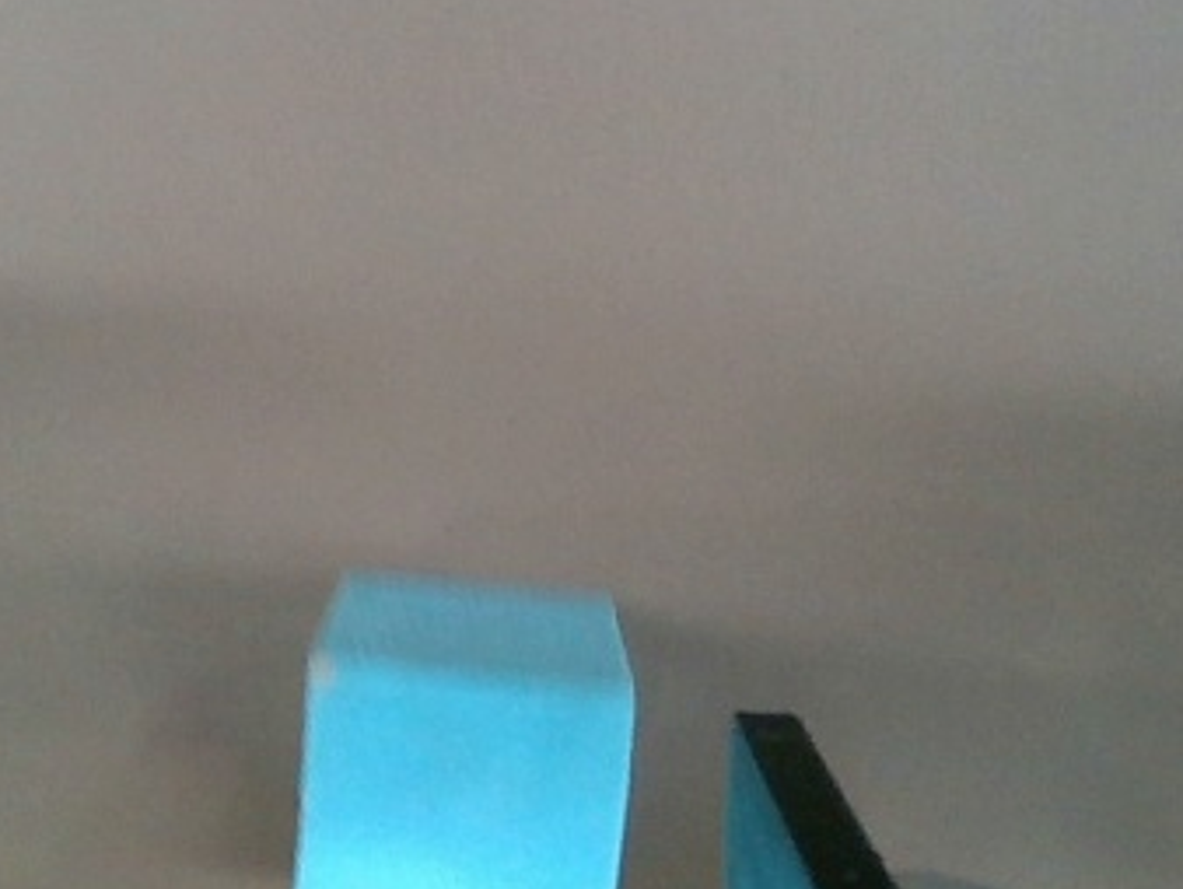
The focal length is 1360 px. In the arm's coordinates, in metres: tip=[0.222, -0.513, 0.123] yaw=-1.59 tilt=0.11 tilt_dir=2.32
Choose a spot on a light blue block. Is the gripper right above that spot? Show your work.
Light blue block: pixel (463, 796)
Spot straight below the gripper: (413, 467)
Error right in the image ≈ 0.012 m
Error up in the image ≈ -0.040 m
Image right, in the arm's axes = (cos(yaw), sin(yaw)) = (cos(-1.59), sin(-1.59)) = (-0.019, -1.000)
Image up, in the arm's axes = (-sin(yaw), cos(yaw)) = (1.000, -0.019)
Move = error right × image right + error up × image up = 0.012 × (-0.019, -1.000) + (-0.040) × (1.000, -0.019) = (-0.040, -0.011) m
New position = tip + move = (0.222, -0.513) + (-0.040, -0.011) = (0.182, -0.524) m
Distance to move = √((-0.040)² + (-0.011)²) = 0.041 m
Lined up (within 0.02 m)? 0.041 ≥ 0.02, so no
